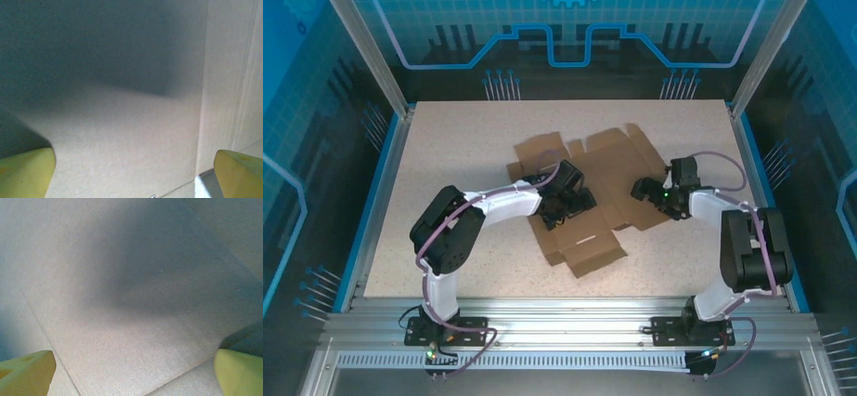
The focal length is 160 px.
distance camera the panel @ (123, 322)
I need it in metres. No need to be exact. 0.12
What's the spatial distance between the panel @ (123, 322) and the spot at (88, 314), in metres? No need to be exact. 0.04
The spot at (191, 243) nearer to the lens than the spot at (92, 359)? yes
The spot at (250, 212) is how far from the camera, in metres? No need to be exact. 0.08
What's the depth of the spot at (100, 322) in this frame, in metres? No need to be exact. 0.13
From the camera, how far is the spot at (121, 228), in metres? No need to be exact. 0.12
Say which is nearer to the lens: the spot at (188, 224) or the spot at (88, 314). spot at (188, 224)
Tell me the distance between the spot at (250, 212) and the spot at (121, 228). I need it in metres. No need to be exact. 0.08
